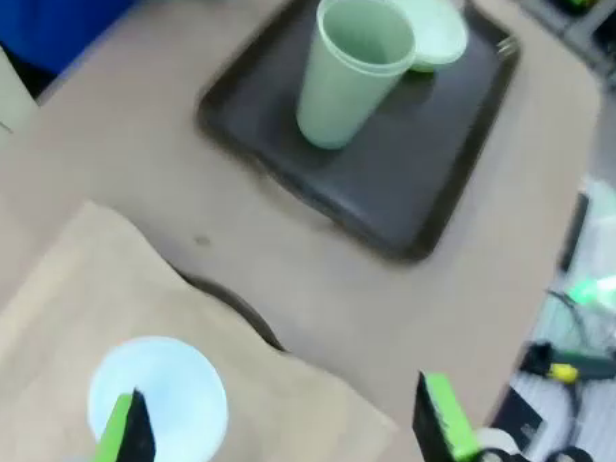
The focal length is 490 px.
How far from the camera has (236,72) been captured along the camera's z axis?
52.1 cm

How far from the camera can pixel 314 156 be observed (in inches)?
20.60

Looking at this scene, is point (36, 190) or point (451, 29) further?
point (451, 29)

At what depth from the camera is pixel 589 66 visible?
1.97 meters

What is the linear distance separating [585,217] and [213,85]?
657 mm

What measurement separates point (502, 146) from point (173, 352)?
0.46m

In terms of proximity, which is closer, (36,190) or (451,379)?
(36,190)

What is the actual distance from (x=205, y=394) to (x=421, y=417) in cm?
29.0

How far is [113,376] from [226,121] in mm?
285

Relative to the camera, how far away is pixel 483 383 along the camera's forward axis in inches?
19.64

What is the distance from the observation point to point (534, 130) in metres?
0.62

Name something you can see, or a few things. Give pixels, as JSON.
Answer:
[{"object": "blue bowl", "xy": [157, 406]}]

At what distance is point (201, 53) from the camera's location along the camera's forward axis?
53.4cm

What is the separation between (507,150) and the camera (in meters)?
0.59

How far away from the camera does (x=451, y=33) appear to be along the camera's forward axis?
559mm

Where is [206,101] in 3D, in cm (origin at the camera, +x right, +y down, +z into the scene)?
(-10.4, -13.5, 49.3)

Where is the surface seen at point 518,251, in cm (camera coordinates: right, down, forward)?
(25.2, 2.5, 55.4)

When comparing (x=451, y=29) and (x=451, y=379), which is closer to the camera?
(x=451, y=379)
